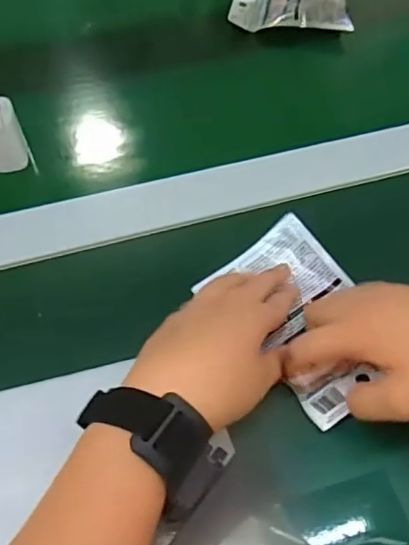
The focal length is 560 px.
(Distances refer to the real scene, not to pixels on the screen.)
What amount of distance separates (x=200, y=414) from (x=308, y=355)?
90 mm

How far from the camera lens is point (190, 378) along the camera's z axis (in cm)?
29.2

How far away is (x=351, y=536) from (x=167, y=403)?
0.142m

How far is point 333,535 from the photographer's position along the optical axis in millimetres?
314

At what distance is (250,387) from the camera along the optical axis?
1.037 feet

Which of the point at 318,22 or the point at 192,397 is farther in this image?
the point at 318,22

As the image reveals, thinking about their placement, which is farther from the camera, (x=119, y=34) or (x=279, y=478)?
(x=119, y=34)

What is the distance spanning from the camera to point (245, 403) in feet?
1.015

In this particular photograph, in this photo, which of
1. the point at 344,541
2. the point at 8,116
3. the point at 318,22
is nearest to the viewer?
the point at 344,541

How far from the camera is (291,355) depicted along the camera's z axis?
340 millimetres

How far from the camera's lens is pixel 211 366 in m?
0.304

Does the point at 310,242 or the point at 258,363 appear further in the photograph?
the point at 310,242

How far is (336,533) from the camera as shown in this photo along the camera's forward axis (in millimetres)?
315

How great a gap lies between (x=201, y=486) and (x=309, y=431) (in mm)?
94

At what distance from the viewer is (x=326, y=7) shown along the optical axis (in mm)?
581

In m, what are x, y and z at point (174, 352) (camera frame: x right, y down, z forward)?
(-0.016, 0.044, 0.309)

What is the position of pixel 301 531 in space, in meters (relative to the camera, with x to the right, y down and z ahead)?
(0.056, 0.149, 0.315)

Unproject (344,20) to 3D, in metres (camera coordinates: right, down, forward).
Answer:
(0.147, -0.264, 0.580)

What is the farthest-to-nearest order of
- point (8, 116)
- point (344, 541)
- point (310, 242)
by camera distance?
point (8, 116) > point (310, 242) > point (344, 541)

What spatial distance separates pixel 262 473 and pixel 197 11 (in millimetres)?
628

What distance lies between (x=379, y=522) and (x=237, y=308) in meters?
0.151

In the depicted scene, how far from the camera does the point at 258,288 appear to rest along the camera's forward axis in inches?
15.02

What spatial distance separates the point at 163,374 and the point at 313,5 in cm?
46.3
